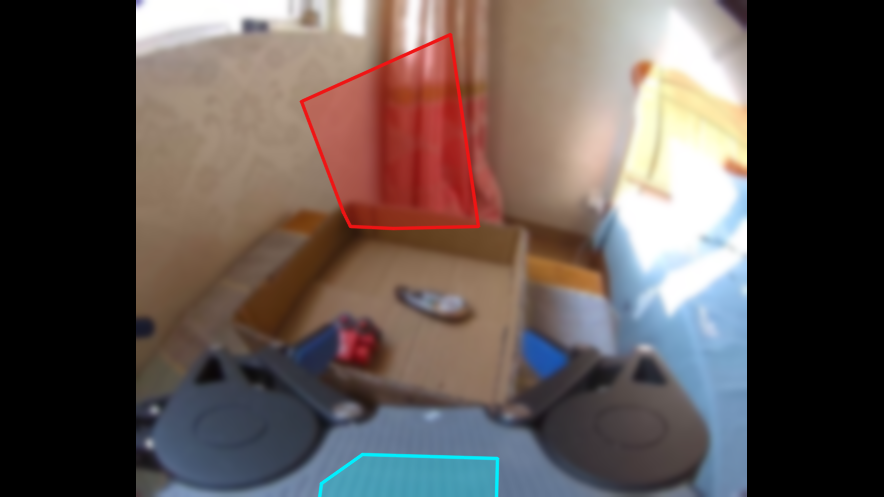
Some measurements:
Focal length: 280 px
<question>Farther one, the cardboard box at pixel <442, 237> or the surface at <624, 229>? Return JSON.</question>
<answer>{"answer": "surface at <624, 229>"}</answer>
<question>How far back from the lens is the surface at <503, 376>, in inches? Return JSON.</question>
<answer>{"answer_in": 8.7}</answer>
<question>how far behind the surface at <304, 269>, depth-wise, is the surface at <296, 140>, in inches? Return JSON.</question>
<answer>{"answer_in": 6.0}</answer>
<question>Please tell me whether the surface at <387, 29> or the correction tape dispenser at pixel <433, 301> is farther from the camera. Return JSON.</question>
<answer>{"answer": "surface at <387, 29>"}</answer>
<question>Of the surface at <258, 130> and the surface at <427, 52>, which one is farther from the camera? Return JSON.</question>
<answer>{"answer": "surface at <427, 52>"}</answer>
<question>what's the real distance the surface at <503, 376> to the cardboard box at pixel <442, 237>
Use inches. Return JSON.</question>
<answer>{"answer_in": 8.7}</answer>
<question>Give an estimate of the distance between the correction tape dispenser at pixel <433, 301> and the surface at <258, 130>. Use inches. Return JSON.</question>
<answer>{"answer_in": 15.5}</answer>
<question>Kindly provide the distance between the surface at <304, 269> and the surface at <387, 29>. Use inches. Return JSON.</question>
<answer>{"answer_in": 29.6}</answer>
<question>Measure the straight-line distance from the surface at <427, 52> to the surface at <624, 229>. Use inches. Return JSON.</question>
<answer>{"answer_in": 37.3}</answer>
